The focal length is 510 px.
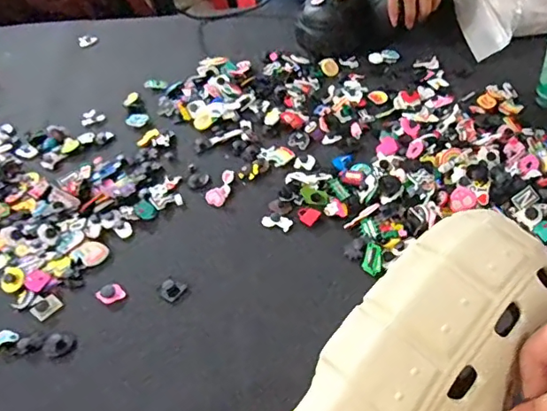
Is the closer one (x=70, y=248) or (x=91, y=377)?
(x=91, y=377)

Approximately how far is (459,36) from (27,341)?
2.315ft

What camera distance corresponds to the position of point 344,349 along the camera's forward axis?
0.734 ft

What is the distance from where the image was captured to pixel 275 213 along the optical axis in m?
0.591

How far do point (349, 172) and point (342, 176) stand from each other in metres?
0.010

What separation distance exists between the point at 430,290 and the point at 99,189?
51.4 centimetres

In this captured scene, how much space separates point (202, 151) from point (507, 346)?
20.89 inches

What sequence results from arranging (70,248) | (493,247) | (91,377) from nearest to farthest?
1. (493,247)
2. (91,377)
3. (70,248)

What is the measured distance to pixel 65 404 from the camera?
473mm

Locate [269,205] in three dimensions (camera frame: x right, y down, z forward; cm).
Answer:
(0.0, 0.2, 60.0)

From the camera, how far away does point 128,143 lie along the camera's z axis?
72.6 cm

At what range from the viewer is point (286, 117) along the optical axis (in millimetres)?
692

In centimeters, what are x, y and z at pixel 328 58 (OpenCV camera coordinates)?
(9.0, -21.9, 79.0)

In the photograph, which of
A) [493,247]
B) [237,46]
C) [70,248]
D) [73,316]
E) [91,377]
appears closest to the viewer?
[493,247]

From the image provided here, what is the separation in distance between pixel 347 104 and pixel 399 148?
0.119 m

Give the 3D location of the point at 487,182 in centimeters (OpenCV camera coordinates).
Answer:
(24.0, -2.7, 53.7)

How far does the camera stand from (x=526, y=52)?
0.758 meters

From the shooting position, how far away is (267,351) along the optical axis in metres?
0.478

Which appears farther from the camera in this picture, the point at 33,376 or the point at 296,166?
the point at 296,166

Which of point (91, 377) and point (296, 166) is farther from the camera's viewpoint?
point (296, 166)

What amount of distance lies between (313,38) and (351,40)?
5.9cm

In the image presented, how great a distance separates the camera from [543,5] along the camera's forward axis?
0.750 meters

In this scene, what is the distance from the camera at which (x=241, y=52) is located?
2.832 feet
